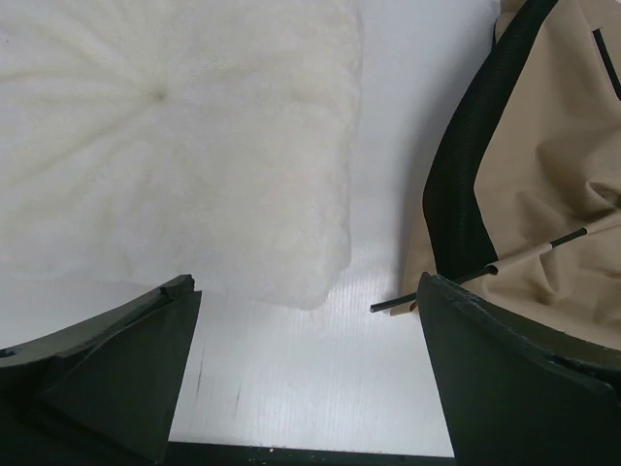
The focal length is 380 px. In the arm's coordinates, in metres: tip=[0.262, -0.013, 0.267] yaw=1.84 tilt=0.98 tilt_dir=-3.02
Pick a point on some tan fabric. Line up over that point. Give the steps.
Tan fabric: pixel (548, 179)
Spot straight below the gripper: (265, 280)
Offset right in the image ≈ 0.325 m
Offset up in the image ≈ 0.111 m
Image right, in the arm's axes = (cos(yaw), sin(yaw)) = (cos(1.84), sin(1.84)) = (-0.266, 0.964)
Image up, in the arm's axes = (-sin(yaw), cos(yaw)) = (-0.964, -0.266)
Move = offset right * image right + offset up * image up = 0.325 * (-0.266, 0.964) + 0.111 * (-0.964, -0.266) = (-0.193, 0.284) m
Goal = tip + move = (0.262, -0.013) + (-0.193, 0.284) = (0.069, 0.271) m
Length of the move = sqrt((-0.193)^2 + 0.284^2) = 0.343 m
Lined up already (within 0.02 m)? 0.343 >= 0.02, so no
